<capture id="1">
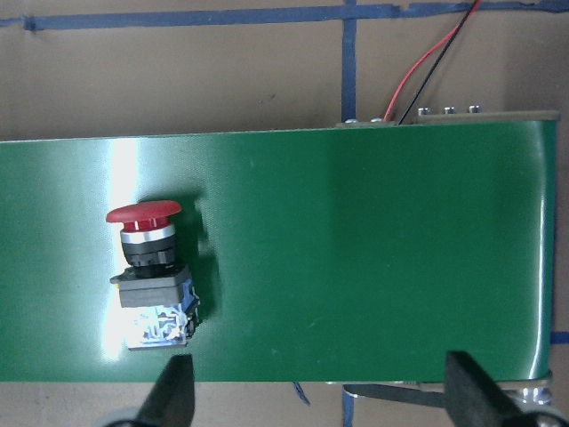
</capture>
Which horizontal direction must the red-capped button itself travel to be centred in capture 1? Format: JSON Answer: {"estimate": "right"}
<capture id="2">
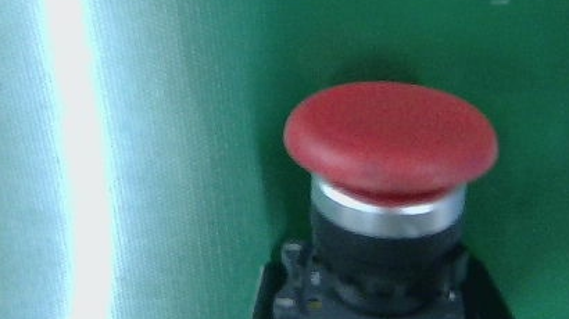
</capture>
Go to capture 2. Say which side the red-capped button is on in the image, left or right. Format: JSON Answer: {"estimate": "right"}
